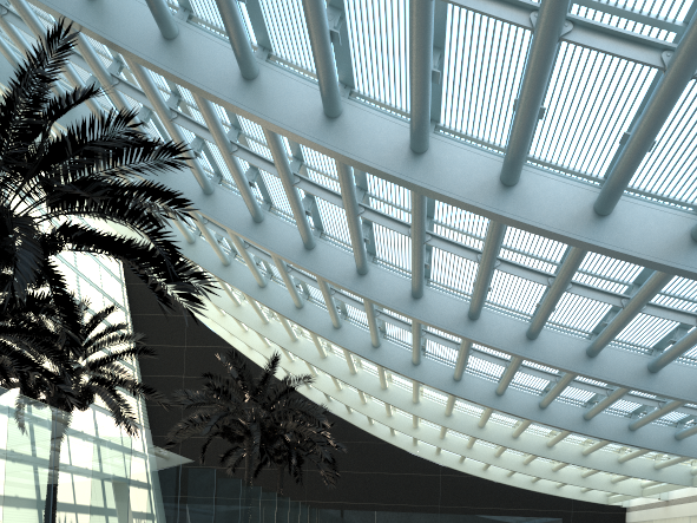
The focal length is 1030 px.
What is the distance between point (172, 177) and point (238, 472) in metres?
25.2

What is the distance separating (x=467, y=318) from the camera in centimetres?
1649

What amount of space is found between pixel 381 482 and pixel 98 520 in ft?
96.8

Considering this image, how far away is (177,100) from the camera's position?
1453cm

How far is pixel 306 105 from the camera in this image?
11.0 m

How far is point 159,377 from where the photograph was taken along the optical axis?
41.9 meters

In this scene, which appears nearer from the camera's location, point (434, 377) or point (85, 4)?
point (85, 4)

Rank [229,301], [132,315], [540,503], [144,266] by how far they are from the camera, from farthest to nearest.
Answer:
1. [132,315]
2. [540,503]
3. [229,301]
4. [144,266]

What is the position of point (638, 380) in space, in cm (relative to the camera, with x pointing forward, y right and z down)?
(1605, 447, 183)

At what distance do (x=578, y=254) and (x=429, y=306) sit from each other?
16.4ft

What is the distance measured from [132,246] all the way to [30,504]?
318 centimetres

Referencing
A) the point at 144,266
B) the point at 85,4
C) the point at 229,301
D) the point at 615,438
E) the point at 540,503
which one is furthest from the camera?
the point at 540,503

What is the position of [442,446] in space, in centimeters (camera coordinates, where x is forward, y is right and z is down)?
(3394, 316, 609)

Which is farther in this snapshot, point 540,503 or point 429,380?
point 540,503

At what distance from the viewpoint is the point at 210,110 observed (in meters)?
13.0

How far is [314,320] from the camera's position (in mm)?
22889

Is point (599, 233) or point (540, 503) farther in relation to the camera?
point (540, 503)

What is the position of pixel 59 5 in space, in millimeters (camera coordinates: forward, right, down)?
(11480, -3044, -2626)

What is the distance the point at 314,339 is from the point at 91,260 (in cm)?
1499

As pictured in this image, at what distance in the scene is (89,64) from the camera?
14.1m

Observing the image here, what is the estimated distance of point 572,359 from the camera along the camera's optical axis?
53.2 ft

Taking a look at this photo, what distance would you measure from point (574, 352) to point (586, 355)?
0.19 metres

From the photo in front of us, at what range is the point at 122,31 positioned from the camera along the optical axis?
1135 cm
